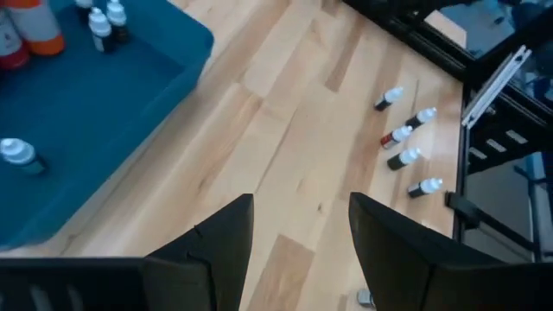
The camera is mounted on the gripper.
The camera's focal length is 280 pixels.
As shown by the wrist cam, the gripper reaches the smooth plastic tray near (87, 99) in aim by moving up.
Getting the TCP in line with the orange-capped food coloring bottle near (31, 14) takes 0.229 meters to the left and 0.091 meters up.
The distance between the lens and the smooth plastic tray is 0.286 meters.
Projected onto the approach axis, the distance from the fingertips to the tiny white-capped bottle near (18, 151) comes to 0.103 meters.
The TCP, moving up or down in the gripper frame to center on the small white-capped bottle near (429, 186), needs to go 0.102 meters down.
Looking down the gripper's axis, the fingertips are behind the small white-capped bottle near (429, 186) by 0.232 meters.
